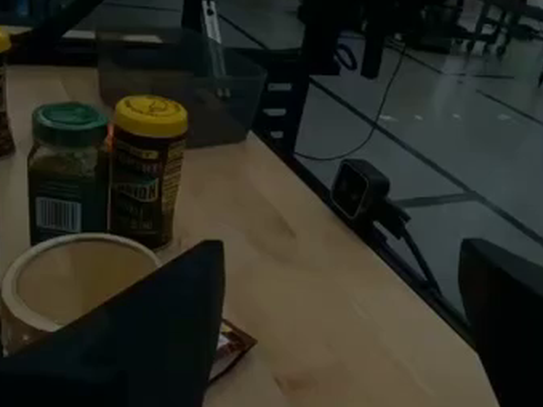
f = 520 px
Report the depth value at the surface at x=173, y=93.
55.3 centimetres
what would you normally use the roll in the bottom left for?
taping things up
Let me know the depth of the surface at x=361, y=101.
304.0 centimetres
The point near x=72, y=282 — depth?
20.1 centimetres
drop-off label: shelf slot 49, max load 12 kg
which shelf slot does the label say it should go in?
slot 49
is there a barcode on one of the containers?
yes, there's a barcode on one of them.
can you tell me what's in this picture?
it's a dim view of a wooden table with a couple of spice containers, a roll of tape, a small packet and a plastic bin, with dark gripper fingers in front and a small camera-like device by the table's edge.
